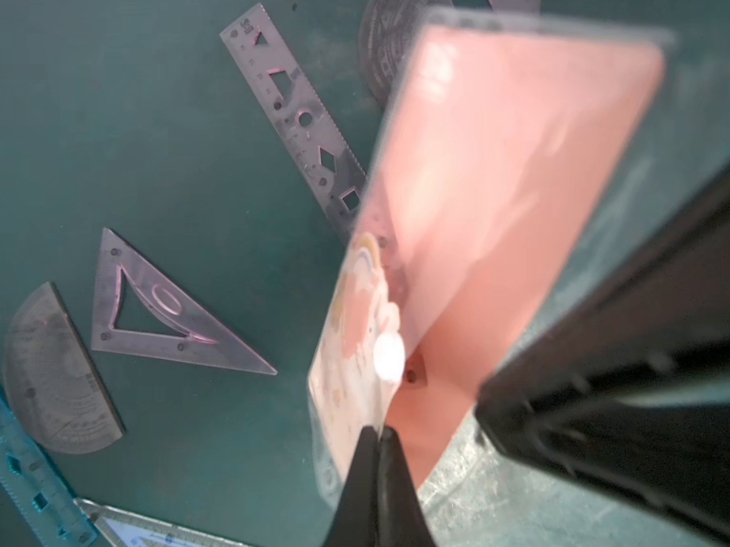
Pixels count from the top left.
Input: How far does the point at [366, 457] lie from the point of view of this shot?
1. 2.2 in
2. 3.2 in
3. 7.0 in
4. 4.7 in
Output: 2.
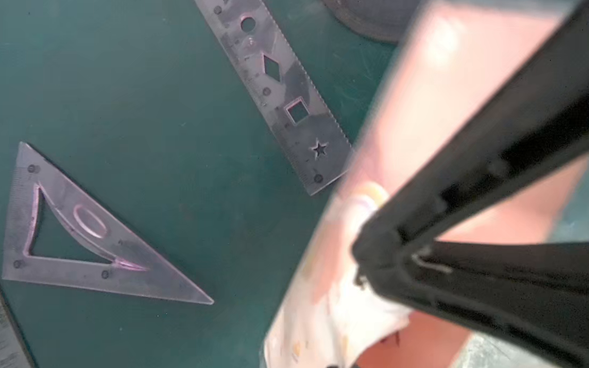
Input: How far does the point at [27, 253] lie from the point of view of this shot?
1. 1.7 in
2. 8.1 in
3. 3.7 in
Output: 2.
